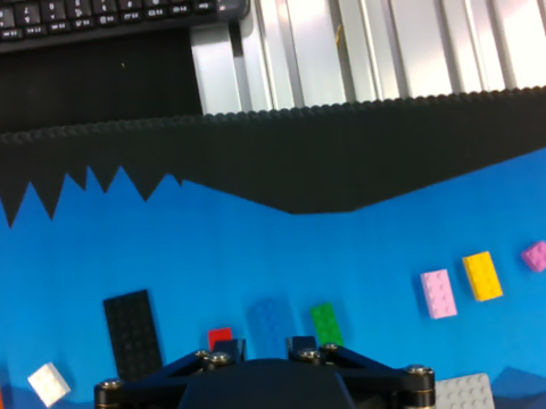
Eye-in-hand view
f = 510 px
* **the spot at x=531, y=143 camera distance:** 389 millimetres.
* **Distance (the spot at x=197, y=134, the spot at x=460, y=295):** 228 millimetres.
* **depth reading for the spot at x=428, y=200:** 383 millimetres.
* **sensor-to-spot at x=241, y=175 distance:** 385 millimetres.
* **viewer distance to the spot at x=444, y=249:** 379 millimetres.
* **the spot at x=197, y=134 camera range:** 389 millimetres.
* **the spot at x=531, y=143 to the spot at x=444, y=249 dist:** 104 millimetres.
